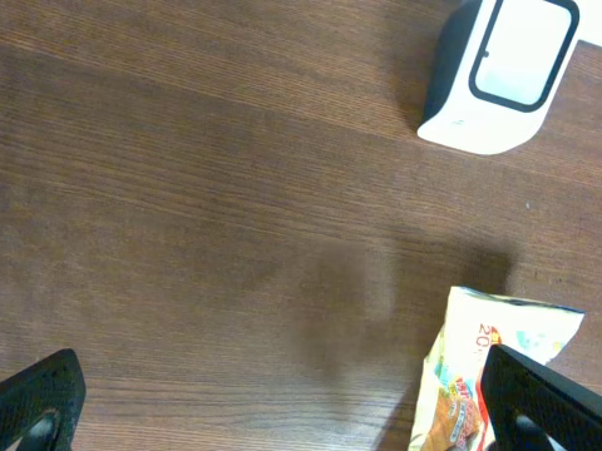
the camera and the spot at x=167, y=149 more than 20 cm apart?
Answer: yes
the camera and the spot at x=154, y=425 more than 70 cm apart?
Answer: no
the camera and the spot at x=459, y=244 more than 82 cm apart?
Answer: no
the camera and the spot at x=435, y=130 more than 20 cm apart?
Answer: yes
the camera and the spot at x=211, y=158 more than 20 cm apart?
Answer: yes
